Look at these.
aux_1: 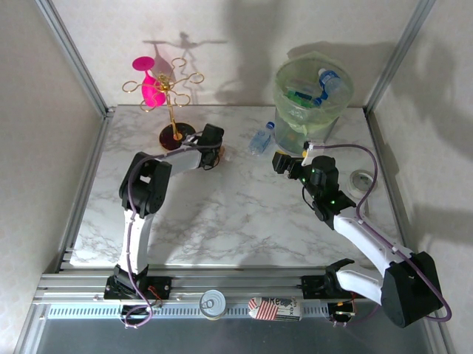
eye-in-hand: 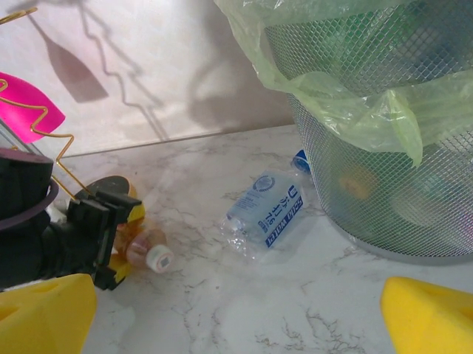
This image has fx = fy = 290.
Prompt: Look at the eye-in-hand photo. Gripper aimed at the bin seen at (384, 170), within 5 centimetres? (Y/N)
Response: N

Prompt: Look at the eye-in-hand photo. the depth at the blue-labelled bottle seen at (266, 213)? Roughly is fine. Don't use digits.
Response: thirty-two centimetres

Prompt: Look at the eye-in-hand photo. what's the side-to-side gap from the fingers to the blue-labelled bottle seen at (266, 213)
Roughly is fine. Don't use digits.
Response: three centimetres to the right

